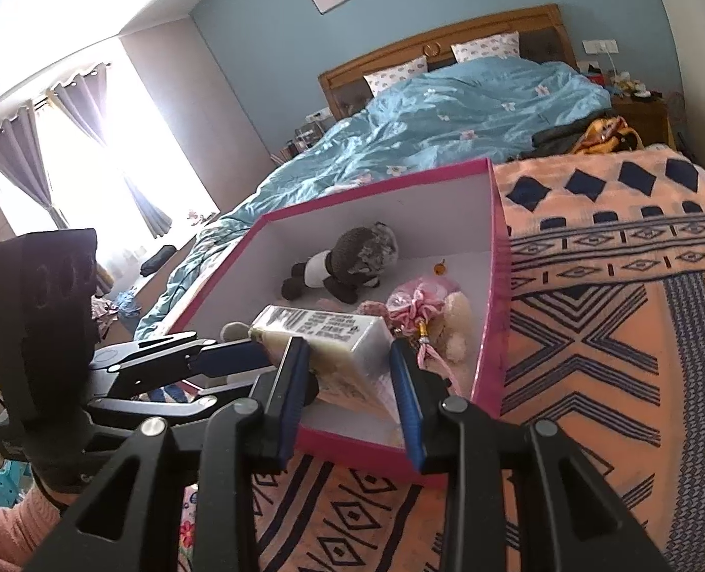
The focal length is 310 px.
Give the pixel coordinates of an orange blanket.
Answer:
[638,305]

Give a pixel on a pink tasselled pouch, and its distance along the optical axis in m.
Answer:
[420, 300], 0.217 m

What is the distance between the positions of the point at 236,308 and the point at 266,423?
0.974 ft

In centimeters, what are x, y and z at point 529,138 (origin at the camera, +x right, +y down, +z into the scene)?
(50.2, -40.5, 70.2)

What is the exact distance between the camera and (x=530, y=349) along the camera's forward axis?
0.210 metres

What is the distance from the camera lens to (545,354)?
20.0 cm

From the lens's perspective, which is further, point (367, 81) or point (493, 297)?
point (367, 81)

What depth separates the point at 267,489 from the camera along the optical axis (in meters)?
0.221

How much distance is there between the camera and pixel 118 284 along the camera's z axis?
1930mm

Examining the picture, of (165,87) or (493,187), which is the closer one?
(493,187)

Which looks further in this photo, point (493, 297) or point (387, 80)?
point (387, 80)

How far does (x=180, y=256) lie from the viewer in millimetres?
2105

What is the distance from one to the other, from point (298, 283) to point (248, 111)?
9.162 ft

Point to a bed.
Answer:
(486, 118)

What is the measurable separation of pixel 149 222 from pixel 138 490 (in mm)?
2653

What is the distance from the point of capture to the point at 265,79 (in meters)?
2.157

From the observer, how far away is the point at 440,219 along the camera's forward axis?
0.295m

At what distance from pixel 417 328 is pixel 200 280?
1.847ft

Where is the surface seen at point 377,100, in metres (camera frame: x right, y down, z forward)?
(0.152, -1.095, 1.618)

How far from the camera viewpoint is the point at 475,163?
0.236 m
